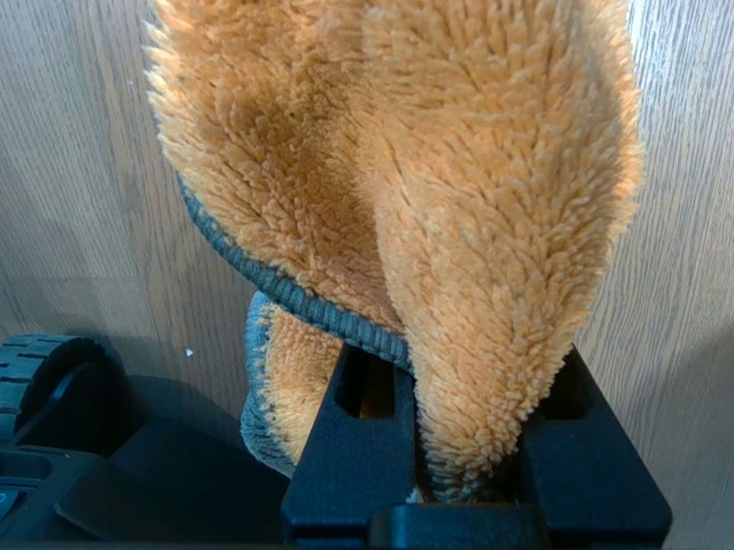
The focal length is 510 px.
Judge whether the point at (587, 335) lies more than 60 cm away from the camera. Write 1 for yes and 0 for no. 0
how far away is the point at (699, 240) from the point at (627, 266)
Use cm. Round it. Straight line: 6 cm.
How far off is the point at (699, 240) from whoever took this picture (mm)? Looks like 420 mm.
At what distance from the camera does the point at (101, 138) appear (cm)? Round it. That's 44 cm.
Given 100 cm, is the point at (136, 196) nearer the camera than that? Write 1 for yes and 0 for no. 1
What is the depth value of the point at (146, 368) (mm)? I'd estimate 530 mm.
